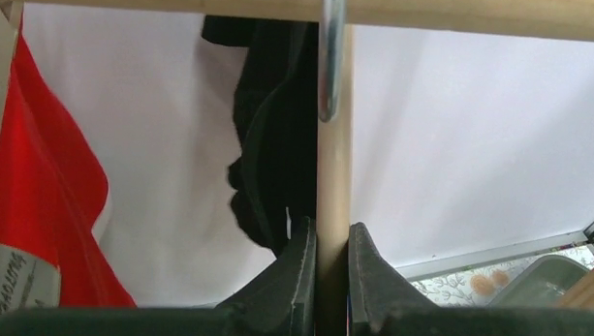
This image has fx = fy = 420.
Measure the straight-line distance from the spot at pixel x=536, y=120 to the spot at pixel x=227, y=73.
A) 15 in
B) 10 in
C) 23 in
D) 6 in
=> A
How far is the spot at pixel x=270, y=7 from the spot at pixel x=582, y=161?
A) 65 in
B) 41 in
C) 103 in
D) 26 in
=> D
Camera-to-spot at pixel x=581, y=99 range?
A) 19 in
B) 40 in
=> A
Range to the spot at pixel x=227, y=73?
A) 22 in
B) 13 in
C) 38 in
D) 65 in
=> B
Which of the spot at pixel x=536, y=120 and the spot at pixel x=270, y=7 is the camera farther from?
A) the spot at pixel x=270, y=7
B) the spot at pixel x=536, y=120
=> B
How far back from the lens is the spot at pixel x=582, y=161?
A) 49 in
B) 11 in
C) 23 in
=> C
